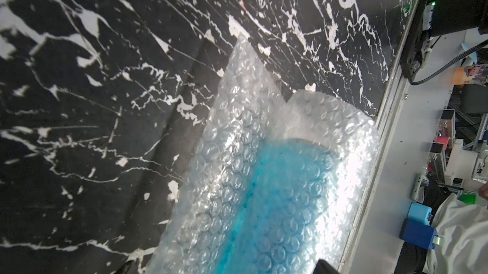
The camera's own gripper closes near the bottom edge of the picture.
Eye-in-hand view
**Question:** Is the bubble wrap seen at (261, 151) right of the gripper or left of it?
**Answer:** Right.

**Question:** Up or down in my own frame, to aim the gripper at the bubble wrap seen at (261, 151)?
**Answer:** In the end effector's frame, pointing straight at the bubble wrap seen at (261, 151) requires the gripper to move up.

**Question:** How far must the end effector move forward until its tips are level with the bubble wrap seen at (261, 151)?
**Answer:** The bubble wrap seen at (261, 151) is 7.3 cm ahead.

